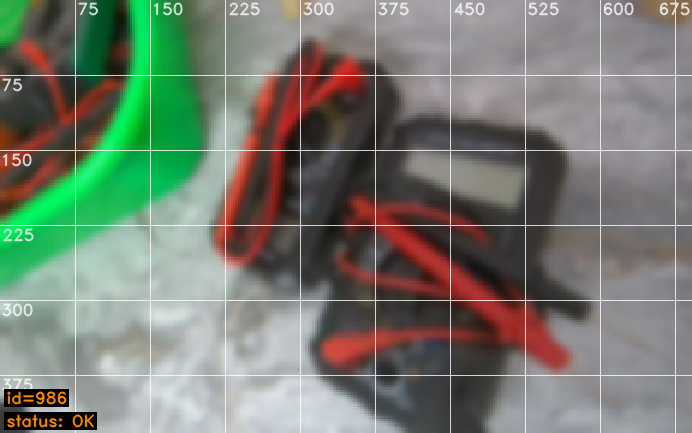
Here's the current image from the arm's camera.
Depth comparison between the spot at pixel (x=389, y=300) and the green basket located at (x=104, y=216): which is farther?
green basket located at (x=104, y=216)
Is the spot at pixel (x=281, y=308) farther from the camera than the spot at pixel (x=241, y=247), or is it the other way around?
spot at pixel (x=281, y=308)
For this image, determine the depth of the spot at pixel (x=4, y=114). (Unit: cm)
23.2
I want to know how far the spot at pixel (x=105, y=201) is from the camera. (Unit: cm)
25.2
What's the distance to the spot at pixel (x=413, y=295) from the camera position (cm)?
18.2
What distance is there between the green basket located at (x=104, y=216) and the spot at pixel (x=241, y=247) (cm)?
13.8
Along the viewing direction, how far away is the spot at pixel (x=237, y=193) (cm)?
21.6
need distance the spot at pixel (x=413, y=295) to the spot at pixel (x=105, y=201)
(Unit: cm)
19.9
